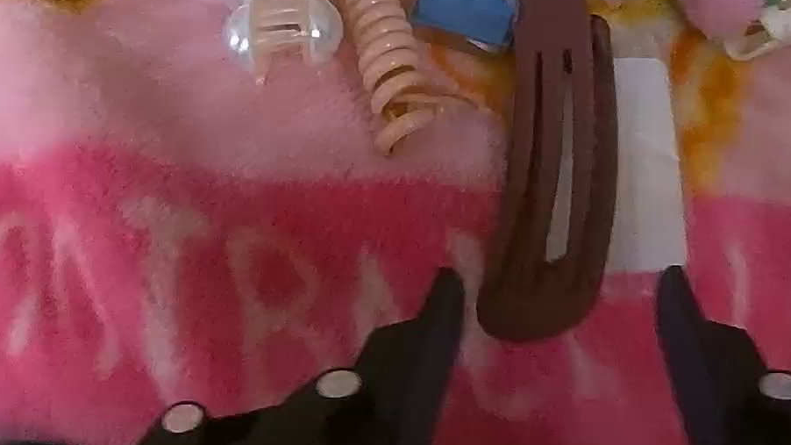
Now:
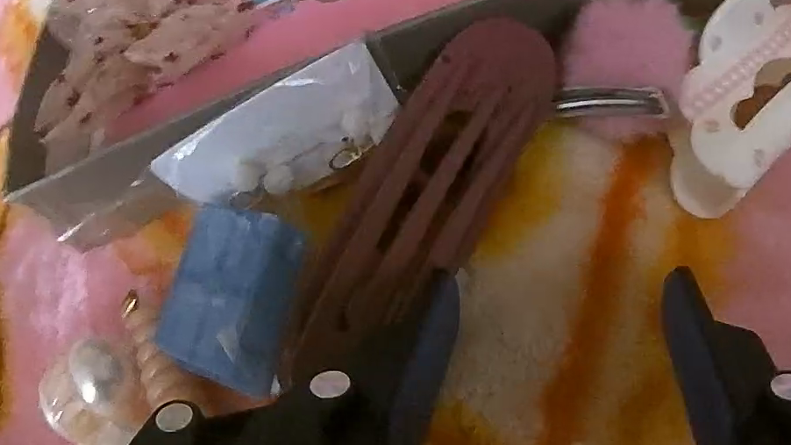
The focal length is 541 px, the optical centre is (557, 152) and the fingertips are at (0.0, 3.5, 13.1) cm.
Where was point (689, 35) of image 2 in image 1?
out of view
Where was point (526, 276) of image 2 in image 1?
[640, 37]
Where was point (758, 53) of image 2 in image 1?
out of view
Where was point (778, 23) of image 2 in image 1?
out of view
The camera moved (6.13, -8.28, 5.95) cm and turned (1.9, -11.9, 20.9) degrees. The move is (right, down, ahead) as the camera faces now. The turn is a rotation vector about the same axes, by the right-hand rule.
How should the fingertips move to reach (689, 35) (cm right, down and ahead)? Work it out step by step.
In image 1: out of view, so can't triangulate
Estimated depth ≈ 13.6 cm
Right of the camera ≈ 3.5 cm
Down from the camera ≈ -3.1 cm
Offset = (right, down, depth) - fingertips = (3.5, -3.1, 13.6) - (0.0, 3.5, 13.1) = (3.5, -6.6, 0.5) cm
Between the fingers? no
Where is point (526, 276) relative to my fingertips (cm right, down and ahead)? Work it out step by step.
In image 1: (640, 37)
Lens distortion: small
Corrected for the turn = (640, 37) rotated by (-1.9, 11.9, -20.9) degrees = (710, 7)
Disparity in y = 7 - 276 = -269 px
Pixels from centre = 7 - 152 = -145 px
Depth = (focal length × move down - pixels from centre × move ahead) / disparity = (541 × (-8.28) - (-145) × 5.95) / (-269) = (-4479.48 - (-862.75)) / (-269) = -3616.73 / (-269) = 13.4 cm
Right of the camera = (x - centre x) × depth / focal length = (526 - 557) × 13.4 / 541 = -0.8 cm
Down from the camera = (y - centre y) × depth / focal length = (276 - 152) × 13.4 / 541 = 3.1 cm
Offset = (right, down, depth) - fingertips = (-0.8, 3.1, 13.4) - (0.0, 3.5, 13.1) = (-0.8, -0.4, 0.3) cm
Between the fingers? maybe
